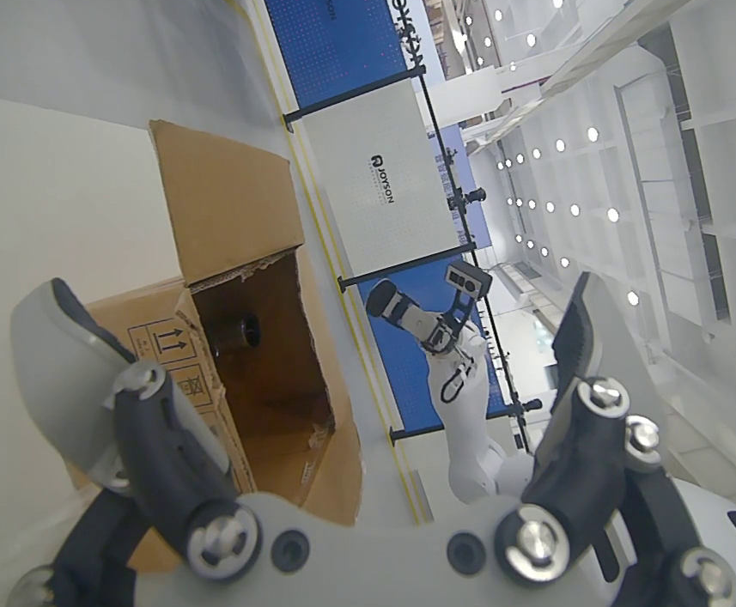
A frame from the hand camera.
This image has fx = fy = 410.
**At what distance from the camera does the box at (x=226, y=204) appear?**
Approx. 361 mm.

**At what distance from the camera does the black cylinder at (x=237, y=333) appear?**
Approx. 542 mm.

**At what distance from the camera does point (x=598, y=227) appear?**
Approx. 6371 mm.

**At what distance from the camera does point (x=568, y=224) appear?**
Approx. 6942 mm.

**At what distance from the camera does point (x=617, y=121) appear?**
Approx. 5190 mm.

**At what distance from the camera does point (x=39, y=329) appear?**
Approx. 82 mm.

